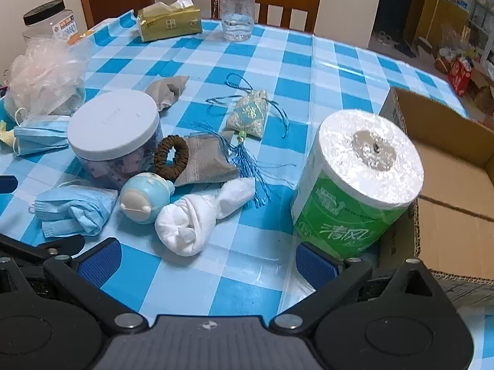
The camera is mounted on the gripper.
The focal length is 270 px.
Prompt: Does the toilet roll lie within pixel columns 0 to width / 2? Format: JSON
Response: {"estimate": "no"}

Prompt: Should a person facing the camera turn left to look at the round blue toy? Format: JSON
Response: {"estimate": "no"}

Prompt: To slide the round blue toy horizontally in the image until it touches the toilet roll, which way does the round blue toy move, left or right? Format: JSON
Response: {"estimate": "right"}

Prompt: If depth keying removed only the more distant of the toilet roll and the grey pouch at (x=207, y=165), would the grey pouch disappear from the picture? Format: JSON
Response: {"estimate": "yes"}

